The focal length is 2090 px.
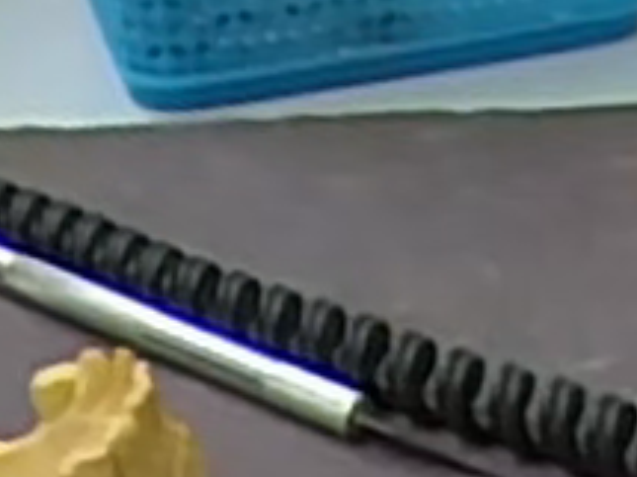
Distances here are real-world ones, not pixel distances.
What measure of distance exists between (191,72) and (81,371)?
0.173m

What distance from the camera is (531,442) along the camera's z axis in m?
0.346

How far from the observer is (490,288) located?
1.320 feet

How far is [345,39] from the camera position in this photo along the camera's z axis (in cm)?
48.6

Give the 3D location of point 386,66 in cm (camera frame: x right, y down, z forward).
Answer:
(1.5, -3.9, 48.6)

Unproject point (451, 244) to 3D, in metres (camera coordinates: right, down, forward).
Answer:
(0.026, 0.001, 0.416)

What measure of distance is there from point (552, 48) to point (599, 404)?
6.82 inches

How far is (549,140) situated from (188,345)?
11.1 centimetres

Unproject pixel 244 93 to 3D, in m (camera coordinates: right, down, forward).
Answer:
(-0.017, -0.033, 0.481)

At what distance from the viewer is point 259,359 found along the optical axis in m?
0.367

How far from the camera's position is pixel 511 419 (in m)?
0.348

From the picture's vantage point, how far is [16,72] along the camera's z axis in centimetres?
61.2

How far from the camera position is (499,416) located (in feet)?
1.149

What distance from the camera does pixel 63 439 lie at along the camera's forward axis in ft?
1.051

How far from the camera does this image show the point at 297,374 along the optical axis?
363 millimetres
